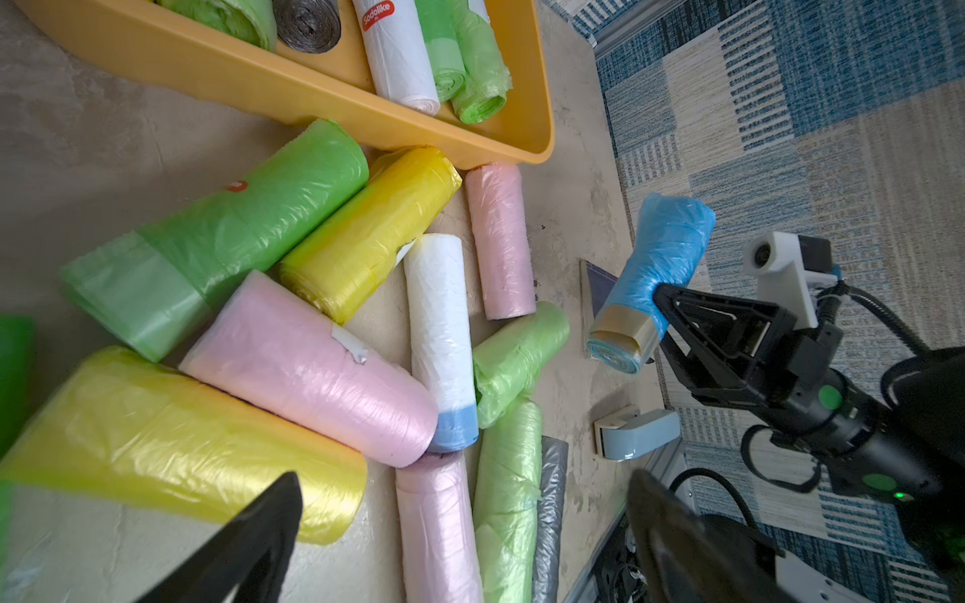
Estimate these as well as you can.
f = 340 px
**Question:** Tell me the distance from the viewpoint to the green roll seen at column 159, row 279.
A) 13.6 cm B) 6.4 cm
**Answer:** A)

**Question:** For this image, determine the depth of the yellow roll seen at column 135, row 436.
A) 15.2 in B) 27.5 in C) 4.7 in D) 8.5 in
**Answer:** C)

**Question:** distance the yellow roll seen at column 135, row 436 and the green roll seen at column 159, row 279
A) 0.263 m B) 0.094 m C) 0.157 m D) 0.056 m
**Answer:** D)

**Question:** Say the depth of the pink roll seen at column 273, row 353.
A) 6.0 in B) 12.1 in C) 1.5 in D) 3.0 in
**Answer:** A)

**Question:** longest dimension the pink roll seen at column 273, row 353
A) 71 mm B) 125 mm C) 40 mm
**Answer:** B)

